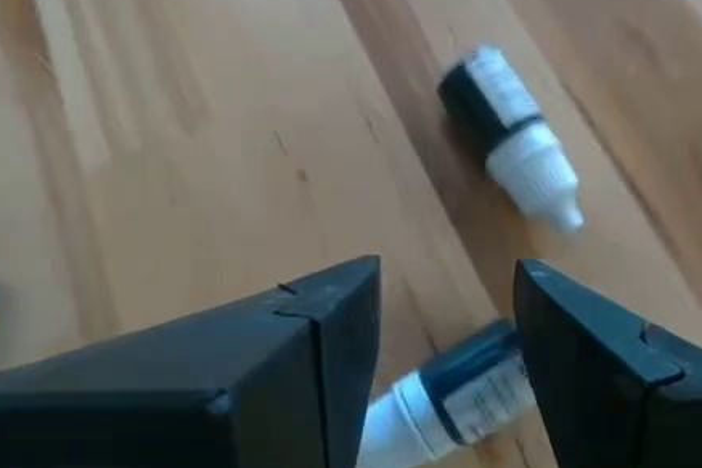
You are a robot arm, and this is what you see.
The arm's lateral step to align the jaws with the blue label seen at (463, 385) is 0.002 m to the right.
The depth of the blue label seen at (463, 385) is 0.111 m.
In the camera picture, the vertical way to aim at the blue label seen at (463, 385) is down.
